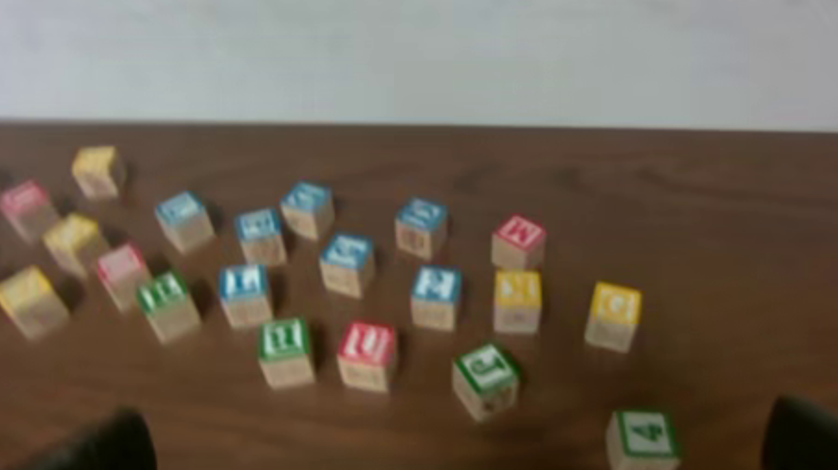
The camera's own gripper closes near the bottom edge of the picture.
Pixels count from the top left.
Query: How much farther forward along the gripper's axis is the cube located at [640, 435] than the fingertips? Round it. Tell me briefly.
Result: 19cm.
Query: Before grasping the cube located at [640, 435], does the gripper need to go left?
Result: no
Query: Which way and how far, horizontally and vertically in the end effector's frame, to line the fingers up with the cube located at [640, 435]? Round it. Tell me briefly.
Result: Move 11cm right and 17cm down.
